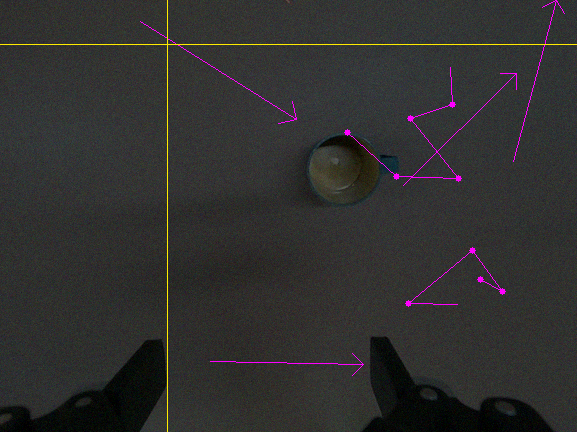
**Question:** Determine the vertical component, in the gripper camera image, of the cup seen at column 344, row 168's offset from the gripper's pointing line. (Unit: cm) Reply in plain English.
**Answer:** 8.9 cm up.

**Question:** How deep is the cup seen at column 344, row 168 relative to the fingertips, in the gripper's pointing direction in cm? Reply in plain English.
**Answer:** That'd be 32.8 cm.

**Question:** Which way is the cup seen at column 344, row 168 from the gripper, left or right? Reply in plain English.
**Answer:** Right, that's it.

